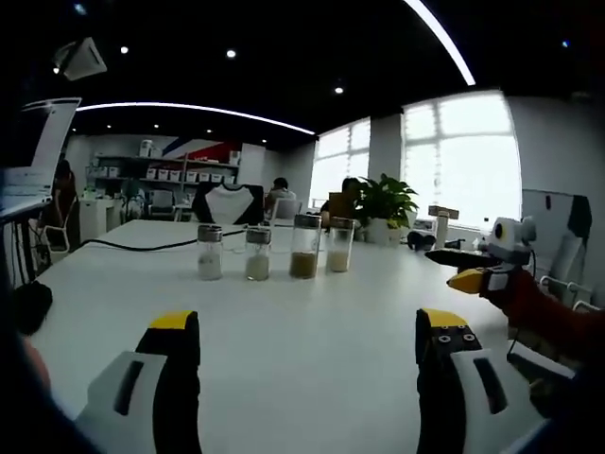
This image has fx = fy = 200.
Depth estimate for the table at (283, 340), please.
Approximately 178 mm.
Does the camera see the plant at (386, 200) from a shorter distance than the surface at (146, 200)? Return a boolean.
True
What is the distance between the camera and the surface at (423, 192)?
Around 2263 mm.
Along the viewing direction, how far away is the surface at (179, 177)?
Depth: 3877 mm.
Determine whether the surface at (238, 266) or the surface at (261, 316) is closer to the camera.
Looks like the surface at (261, 316).
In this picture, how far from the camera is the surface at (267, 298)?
Around 271 mm.
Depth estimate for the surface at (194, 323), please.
89 mm or so.
